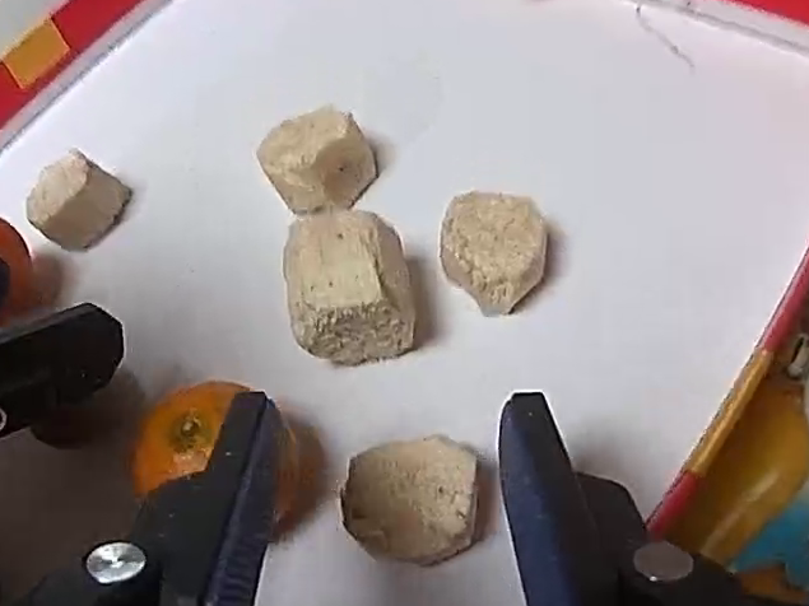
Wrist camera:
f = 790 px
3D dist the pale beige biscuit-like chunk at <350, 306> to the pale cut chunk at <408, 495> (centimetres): 4
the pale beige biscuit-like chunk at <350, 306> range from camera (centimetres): 15
